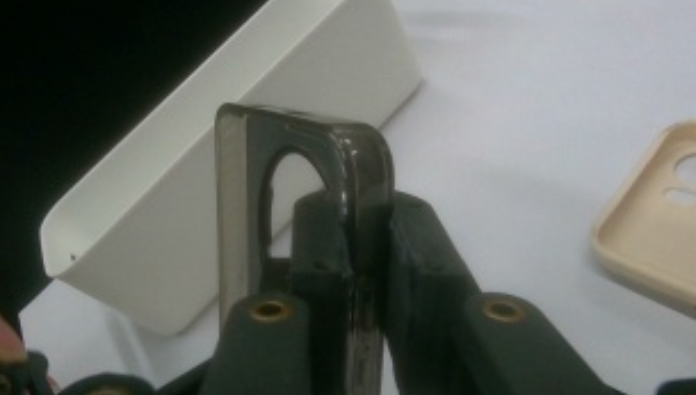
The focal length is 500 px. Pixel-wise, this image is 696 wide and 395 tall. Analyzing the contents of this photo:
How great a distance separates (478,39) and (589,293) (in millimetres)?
221

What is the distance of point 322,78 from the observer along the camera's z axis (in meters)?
0.311

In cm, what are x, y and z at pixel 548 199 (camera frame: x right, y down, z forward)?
(10.0, 0.1, 25.5)

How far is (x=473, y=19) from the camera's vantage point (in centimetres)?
39.1

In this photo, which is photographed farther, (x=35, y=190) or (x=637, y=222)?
(x=35, y=190)

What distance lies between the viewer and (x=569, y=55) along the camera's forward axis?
12.33 inches

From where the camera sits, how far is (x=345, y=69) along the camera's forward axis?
0.319 metres

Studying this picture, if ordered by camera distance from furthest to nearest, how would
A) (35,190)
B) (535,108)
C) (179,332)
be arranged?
(35,190)
(179,332)
(535,108)

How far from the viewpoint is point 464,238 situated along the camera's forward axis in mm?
265

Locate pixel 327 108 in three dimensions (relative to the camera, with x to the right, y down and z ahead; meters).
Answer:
(-0.014, -0.057, 0.320)

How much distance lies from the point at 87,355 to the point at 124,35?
0.624 m

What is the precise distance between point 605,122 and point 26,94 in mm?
795

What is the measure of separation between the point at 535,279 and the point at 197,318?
21.3 cm

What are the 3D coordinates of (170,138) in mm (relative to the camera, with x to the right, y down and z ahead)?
(-133, -44, 361)

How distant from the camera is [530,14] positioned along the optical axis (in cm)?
36.0

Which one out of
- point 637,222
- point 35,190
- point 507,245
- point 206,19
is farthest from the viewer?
point 206,19

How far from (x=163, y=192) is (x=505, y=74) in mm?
229

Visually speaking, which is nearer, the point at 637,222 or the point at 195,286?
the point at 637,222

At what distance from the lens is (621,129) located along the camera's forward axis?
0.856 feet

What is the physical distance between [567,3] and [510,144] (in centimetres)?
13.0

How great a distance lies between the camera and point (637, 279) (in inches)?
8.19

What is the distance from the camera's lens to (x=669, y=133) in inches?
9.25
